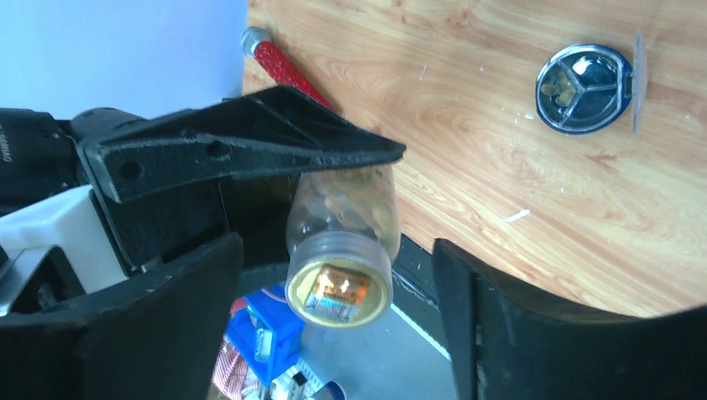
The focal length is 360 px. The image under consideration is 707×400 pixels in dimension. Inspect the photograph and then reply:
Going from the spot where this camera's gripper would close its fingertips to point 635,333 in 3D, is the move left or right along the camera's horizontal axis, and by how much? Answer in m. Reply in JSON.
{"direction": "right", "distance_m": 0.041}

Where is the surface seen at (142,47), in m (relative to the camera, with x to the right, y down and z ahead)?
(-0.350, -0.254, 0.599)

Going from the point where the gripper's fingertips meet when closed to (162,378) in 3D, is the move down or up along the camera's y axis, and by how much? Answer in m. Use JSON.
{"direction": "down", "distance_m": 0.028}

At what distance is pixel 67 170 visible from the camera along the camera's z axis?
18.8 cm

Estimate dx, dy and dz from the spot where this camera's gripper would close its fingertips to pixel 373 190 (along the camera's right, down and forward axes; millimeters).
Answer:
(16, -21, 4)

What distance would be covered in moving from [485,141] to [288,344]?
592 mm

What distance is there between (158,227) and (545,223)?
35.4cm

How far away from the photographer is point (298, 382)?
2.679 ft

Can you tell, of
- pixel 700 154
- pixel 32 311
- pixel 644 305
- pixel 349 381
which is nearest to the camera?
pixel 32 311

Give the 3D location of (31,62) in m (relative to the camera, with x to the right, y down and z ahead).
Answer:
(-0.461, -0.197, 0.512)

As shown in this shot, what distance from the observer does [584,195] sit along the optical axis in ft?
1.100

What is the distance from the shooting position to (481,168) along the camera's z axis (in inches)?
15.78

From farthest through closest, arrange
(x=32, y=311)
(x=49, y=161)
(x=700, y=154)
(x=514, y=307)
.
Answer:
(x=700, y=154) > (x=49, y=161) > (x=32, y=311) > (x=514, y=307)

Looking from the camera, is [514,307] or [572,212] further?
[572,212]

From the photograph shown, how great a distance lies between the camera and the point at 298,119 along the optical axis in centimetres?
18.1

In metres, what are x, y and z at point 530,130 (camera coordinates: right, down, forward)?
(0.180, -0.067, 0.354)

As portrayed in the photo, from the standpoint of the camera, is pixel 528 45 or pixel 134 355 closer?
pixel 134 355

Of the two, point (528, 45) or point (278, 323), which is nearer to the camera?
point (528, 45)

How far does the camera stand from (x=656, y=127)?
286mm

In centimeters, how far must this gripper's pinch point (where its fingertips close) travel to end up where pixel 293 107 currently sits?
7.8

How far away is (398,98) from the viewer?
1.488 ft

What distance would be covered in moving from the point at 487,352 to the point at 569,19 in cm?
33.3

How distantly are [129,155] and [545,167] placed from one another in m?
0.354

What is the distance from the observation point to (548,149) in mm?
347

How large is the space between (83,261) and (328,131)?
0.121 metres

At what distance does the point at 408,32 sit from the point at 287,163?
0.336 meters

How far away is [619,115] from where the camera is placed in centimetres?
28.9
